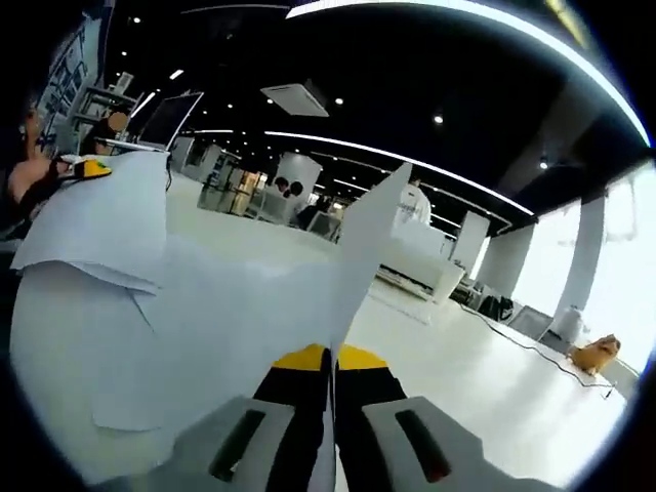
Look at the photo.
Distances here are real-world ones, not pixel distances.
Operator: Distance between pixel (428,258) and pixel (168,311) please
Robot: 72.8 centimetres
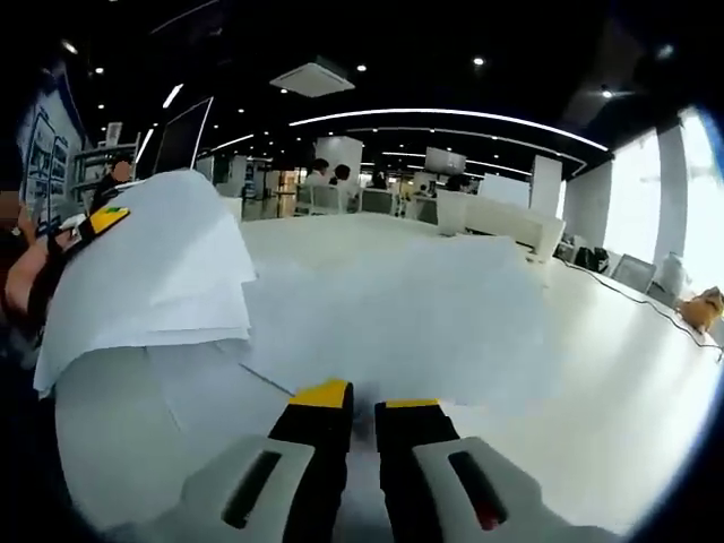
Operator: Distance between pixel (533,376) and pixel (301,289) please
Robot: 22.4 centimetres
